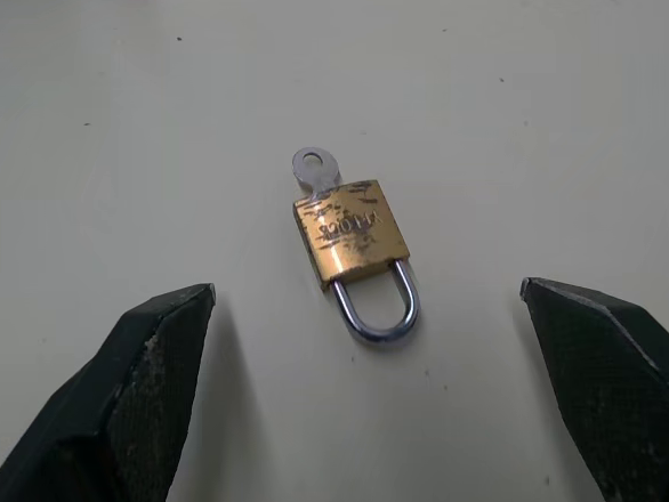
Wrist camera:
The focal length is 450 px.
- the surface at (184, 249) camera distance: 11.7 centimeters
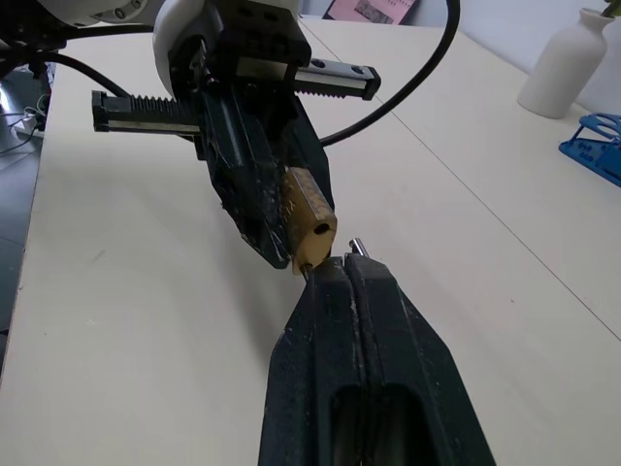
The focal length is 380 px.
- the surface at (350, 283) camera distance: 7.7 centimeters
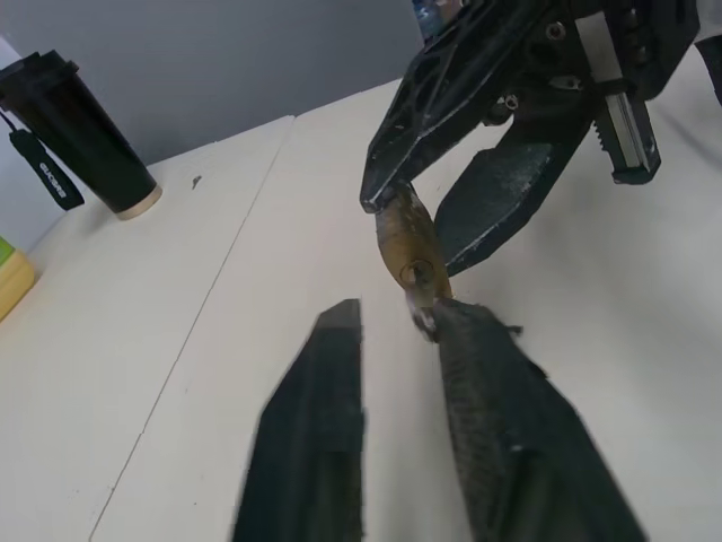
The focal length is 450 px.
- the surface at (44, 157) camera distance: 48.6 centimeters
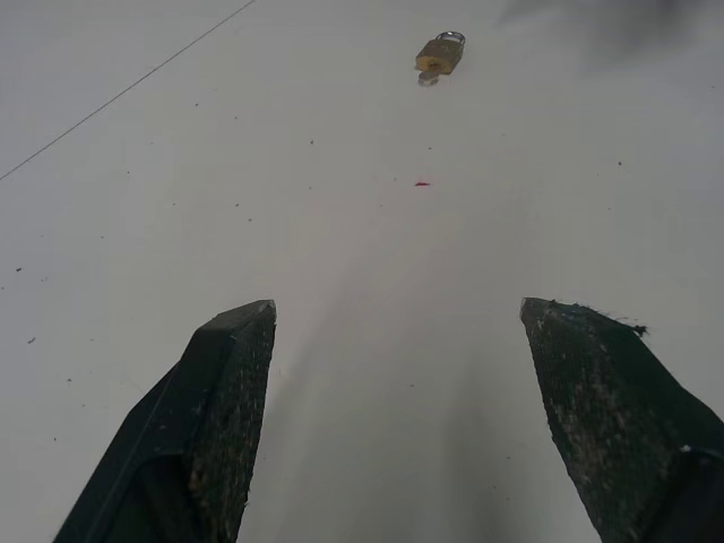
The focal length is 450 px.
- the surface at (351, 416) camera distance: 14.2 centimeters
